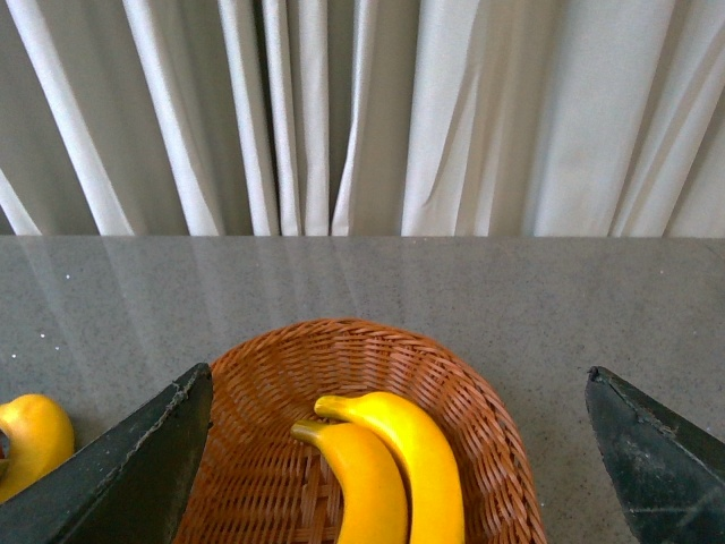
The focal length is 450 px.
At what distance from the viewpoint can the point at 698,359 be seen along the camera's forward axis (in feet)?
1.405

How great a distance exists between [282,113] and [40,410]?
0.381m

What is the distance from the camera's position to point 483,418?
0.307 meters

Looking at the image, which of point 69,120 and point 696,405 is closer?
point 696,405

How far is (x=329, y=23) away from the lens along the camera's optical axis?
0.489m

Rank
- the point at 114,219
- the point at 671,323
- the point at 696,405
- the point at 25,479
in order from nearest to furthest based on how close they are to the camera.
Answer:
the point at 25,479, the point at 696,405, the point at 671,323, the point at 114,219

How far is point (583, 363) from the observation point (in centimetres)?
42.5

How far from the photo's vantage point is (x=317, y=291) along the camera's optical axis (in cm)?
52.9

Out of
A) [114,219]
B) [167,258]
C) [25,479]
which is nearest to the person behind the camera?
[25,479]

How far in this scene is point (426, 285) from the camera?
1.762 feet

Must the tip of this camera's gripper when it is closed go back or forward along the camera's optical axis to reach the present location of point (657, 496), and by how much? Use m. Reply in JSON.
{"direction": "back", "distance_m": 0.021}

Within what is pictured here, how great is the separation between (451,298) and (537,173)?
0.222 meters

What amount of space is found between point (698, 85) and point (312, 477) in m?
0.565

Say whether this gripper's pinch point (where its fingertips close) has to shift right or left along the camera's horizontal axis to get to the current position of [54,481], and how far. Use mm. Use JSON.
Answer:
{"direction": "left", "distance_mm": 52}

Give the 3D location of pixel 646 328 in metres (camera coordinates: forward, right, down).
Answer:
(0.467, 0.296, 0.053)

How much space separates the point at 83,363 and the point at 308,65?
0.389 m

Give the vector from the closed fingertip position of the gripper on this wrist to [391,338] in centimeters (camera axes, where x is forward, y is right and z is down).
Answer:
(26.4, 1.5, 2.7)

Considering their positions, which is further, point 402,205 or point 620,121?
point 402,205

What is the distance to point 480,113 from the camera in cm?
52.5

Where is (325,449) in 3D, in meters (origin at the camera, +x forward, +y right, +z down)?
(0.308, -0.025, 0.118)

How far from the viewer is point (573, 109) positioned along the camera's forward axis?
0.526 m

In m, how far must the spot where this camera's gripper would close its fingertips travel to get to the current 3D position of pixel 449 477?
0.206

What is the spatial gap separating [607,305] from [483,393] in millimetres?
271

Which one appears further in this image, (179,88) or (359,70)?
(179,88)

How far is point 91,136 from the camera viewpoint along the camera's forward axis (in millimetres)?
562

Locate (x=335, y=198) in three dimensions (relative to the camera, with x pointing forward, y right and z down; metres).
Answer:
(0.620, -0.037, -0.107)
